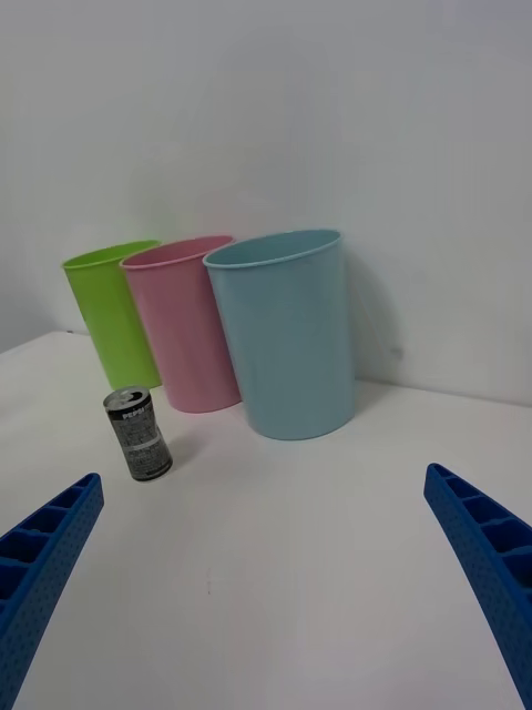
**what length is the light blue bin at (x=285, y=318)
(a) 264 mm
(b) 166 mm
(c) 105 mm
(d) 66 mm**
a

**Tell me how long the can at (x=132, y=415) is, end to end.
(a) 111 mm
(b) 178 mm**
a

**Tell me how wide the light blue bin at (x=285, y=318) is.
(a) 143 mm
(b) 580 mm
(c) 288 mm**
a

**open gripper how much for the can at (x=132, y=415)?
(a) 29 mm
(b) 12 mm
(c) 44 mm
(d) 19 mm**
c

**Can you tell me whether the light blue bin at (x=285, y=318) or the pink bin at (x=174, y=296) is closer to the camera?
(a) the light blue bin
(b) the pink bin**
a

